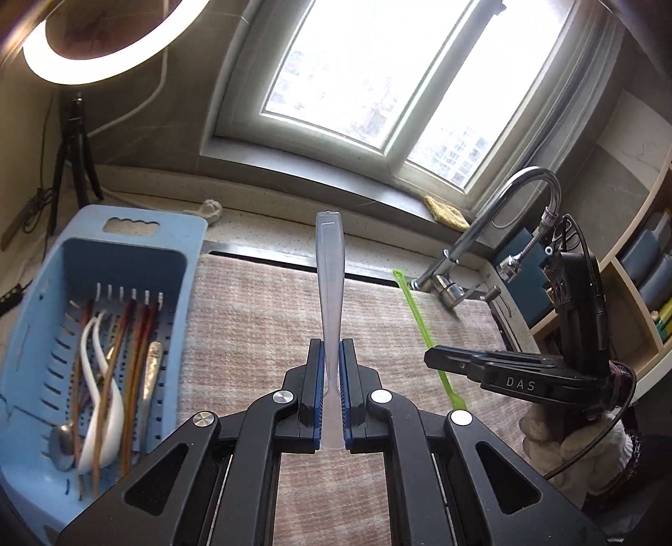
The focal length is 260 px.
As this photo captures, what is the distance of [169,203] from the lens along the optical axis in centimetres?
36.6

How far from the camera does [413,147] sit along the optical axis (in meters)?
0.528

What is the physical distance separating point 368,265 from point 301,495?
393mm

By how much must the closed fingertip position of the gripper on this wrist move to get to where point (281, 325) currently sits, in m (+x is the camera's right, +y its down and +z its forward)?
(-0.054, 0.016, 0.147)

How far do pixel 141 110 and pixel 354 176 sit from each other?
442mm

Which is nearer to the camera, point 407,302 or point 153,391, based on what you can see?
point 153,391

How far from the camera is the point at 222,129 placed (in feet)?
1.358

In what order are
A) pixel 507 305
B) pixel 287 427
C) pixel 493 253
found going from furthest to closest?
pixel 493 253 > pixel 507 305 > pixel 287 427

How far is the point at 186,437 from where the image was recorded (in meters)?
0.056

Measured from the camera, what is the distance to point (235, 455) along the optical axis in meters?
0.052

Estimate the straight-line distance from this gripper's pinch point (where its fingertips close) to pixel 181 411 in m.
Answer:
0.156

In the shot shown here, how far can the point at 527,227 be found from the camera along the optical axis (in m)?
0.598

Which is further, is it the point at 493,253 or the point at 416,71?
the point at 493,253

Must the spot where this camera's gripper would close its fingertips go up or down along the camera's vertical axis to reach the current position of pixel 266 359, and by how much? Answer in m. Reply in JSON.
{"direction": "down", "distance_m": 0.045}

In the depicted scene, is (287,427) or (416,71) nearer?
(287,427)

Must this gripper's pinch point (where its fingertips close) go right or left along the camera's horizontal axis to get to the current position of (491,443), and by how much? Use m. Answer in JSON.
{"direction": "right", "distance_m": 0.046}

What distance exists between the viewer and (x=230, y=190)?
1.300 feet

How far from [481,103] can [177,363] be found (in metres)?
0.804

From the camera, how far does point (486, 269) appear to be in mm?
678

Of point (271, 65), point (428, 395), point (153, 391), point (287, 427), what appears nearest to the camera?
point (287, 427)

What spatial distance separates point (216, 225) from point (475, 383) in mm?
478

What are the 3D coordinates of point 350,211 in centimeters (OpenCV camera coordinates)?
(3.7, -13.1, 48.6)

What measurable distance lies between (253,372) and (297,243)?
0.258 metres

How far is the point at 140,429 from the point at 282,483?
13.6cm

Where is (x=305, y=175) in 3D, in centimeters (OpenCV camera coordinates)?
(-4.5, -18.4, 43.3)

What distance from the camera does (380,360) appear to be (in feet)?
0.981

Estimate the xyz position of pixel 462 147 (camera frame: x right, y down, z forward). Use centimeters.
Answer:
(37.2, -37.4, 59.4)
